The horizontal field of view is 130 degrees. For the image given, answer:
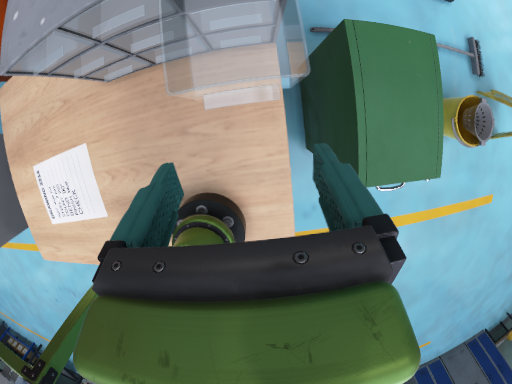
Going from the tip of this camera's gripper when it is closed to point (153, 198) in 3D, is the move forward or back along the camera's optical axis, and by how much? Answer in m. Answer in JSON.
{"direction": "back", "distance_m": 0.039}

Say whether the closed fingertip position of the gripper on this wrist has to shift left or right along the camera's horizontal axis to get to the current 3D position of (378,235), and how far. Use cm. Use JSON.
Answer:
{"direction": "right", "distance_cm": 5.3}

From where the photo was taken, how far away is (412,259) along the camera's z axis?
1.326 m

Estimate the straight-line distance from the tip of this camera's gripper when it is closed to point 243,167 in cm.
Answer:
33.3

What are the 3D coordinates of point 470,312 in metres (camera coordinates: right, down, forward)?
(2.891, 1.624, 1.711)

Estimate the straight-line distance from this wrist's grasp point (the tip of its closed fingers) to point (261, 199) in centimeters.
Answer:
35.7

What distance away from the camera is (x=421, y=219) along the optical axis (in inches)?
47.82

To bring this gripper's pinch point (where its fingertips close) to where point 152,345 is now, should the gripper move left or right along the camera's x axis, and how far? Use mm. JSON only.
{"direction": "left", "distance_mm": 17}

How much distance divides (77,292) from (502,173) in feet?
13.145

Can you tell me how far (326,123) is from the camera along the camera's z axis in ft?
2.220

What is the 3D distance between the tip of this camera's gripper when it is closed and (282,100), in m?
0.337

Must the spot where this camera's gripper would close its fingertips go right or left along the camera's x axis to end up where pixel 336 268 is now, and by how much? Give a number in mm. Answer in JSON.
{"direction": "right", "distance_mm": 30}

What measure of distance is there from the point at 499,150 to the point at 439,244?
3.181ft

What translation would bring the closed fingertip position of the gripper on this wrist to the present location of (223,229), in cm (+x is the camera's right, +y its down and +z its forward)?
(-5.4, 8.7, 26.9)

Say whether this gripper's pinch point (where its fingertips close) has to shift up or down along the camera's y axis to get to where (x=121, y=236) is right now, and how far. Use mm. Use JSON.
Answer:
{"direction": "down", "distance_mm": 36}

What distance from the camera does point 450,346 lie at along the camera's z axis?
201.8 cm

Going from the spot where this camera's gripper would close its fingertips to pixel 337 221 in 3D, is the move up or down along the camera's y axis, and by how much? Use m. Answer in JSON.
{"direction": "down", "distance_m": 0.030}

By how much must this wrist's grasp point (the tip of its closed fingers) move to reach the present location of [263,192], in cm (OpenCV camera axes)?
(2.5, 1.6, 34.9)

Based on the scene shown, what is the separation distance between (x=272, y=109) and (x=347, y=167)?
364 mm

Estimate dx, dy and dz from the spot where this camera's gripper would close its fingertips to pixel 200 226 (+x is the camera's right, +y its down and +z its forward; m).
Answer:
(-0.098, 0.081, 0.267)
